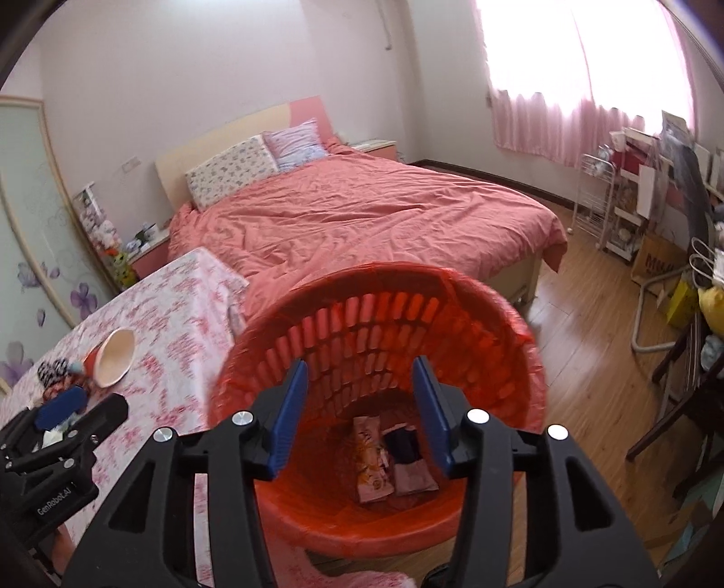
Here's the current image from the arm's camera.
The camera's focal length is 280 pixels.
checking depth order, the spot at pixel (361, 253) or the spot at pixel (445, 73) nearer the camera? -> The spot at pixel (361, 253)
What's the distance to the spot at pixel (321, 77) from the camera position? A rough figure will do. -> 1906 mm
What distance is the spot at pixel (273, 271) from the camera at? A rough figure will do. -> 821 mm
